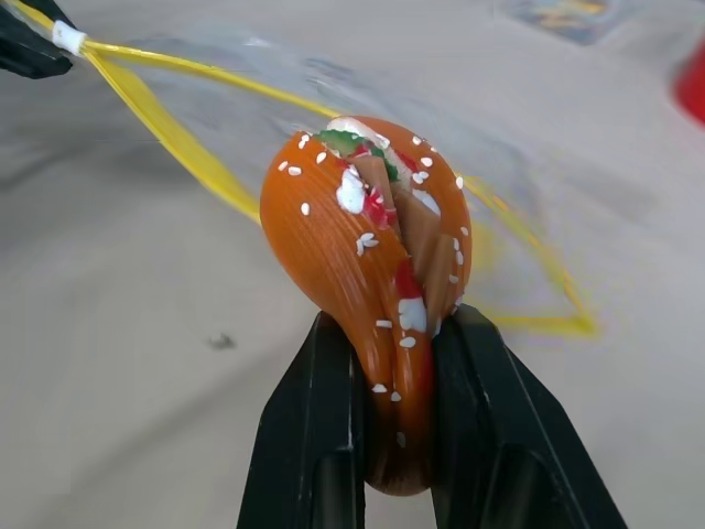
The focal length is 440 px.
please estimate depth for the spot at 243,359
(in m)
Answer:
0.173 meters
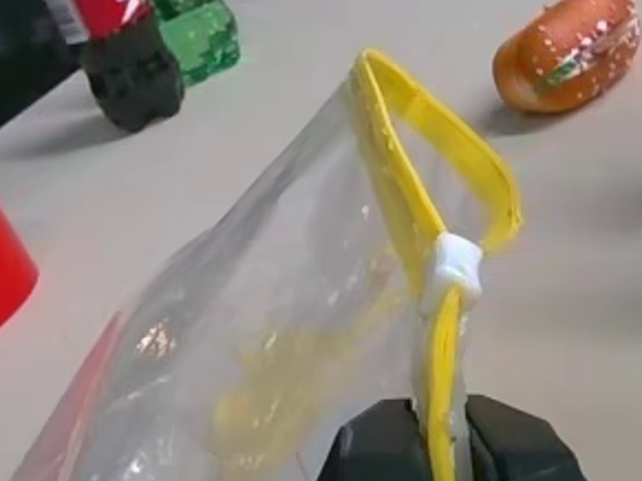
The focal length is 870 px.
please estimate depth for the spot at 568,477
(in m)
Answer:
0.073 meters
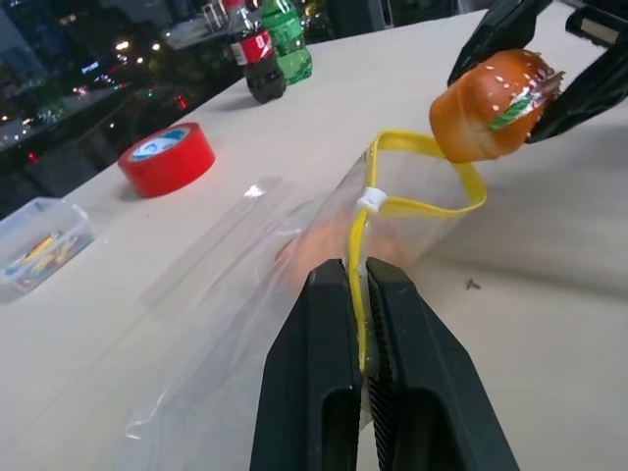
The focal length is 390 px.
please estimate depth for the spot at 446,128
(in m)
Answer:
0.164 meters
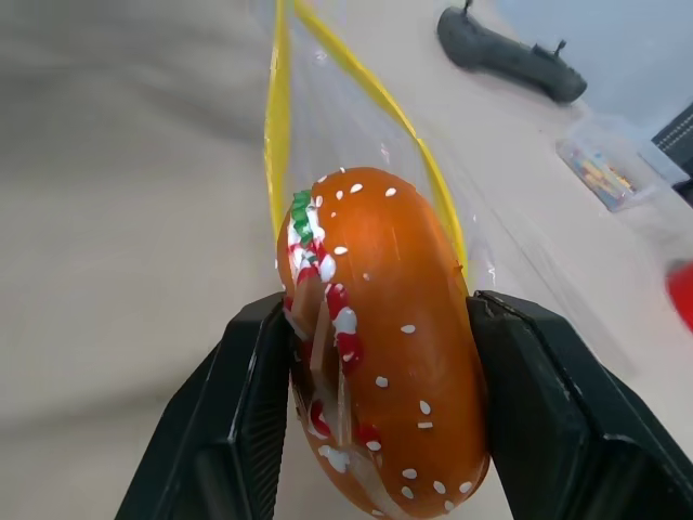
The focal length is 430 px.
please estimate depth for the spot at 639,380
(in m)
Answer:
0.261 meters
